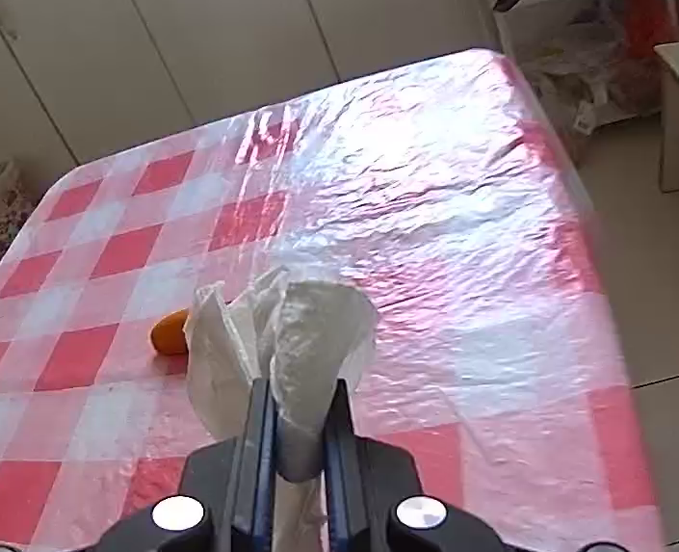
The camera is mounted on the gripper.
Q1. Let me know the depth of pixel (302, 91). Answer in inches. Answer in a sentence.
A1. From the lens, pixel (302, 91) is about 51.4 in away.

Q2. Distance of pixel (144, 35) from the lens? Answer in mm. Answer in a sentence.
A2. Pixel (144, 35) lies at roughly 1222 mm from the camera.

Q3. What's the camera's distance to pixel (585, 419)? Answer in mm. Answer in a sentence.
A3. From where the picture was taken, pixel (585, 419) is about 224 mm away.

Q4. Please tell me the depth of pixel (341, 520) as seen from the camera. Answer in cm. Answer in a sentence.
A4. From the lens, pixel (341, 520) is about 7.7 cm away.

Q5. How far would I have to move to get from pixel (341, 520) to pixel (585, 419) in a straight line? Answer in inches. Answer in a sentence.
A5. The vector from pixel (341, 520) to pixel (585, 419) has a length of 7.1 in.

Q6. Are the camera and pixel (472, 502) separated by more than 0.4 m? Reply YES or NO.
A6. NO

